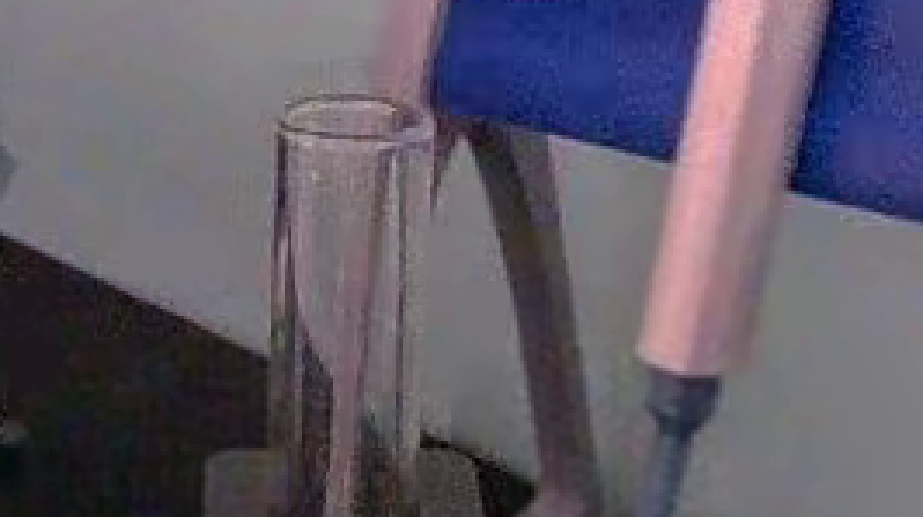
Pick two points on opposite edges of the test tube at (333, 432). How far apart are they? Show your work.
Actual size ≈ 1.5 cm
Edge pixels: (273, 430), (419, 435)
Apparent size = √((419 − 273)² + (435 − 430)²) = 146 px
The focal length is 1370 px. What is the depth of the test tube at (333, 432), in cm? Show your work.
Distance = focal length × actual size ÷ apparent size = 1370 × 1.5 ÷ 146 = 14.1 cm
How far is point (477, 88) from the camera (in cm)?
41.6
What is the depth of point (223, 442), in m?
0.63
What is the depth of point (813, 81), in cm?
33.5
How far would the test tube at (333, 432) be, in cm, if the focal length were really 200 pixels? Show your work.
Distance = focal length × actual size ÷ apparent size = 200 × 1.5 ÷ 146 = 2.1 cm
